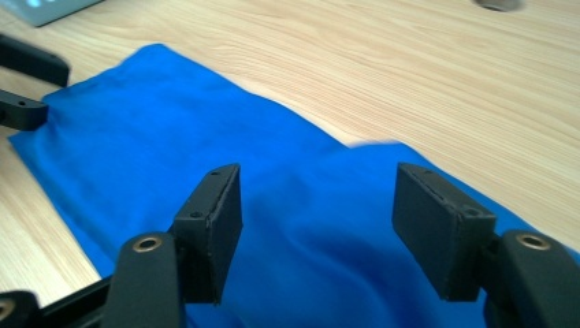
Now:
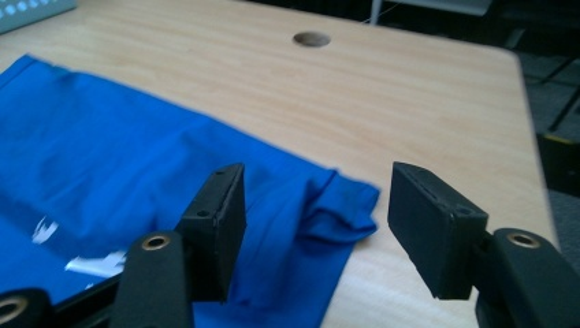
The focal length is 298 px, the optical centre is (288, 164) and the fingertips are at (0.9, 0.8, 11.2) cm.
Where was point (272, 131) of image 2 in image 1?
[474, 117]
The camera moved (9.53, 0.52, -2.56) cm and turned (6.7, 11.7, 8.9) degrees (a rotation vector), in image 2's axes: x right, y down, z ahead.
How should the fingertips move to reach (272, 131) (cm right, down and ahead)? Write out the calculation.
Same point in image 1: (474, 117)
Lens distortion: small
Corrected for the turn = (474, 117) rotated by (-6.7, -11.7, -8.9) degrees = (391, 134)
Disparity in x = 391 - 272 = 119 px
Pixels from centre = 391 - 288 = 103 px
Depth = (focal length * move right - pixels from centre * move ahead) / disparity = (298 * 9.53 - 103 * (-2.56)) / 119 = (2839.94 - (-263.68)) / 119 = 3103.62 / 119 = 26.1 cm
Right of the camera = (x - centre x) * depth / focal length = (272 - 288) * 26.1 / 298 = -1.4 cm
Down from the camera = (y - centre y) * depth / focal length = (131 - 164) * 26.1 / 298 = -2.9 cm
Offset = (right, down, depth) - fingertips = (-1.4, -2.9, 26.1) - (0.9, 0.8, 11.2) = (-2.3, -3.7, 14.9) cm
If I closed now, would that point be between the fingertips? no
